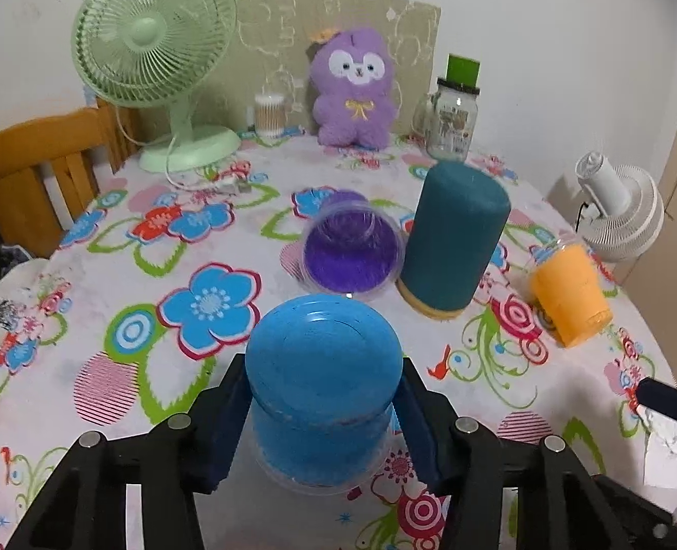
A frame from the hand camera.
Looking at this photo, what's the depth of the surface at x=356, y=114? Close to 452 mm.
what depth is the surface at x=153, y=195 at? 349 mm.
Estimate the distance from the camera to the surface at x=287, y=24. About 415 mm.
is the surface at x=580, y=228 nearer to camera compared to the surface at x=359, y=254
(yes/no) no
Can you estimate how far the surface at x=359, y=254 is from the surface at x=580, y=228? ~699 mm
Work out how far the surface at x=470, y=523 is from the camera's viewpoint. Roughly 44 mm from the viewpoint.
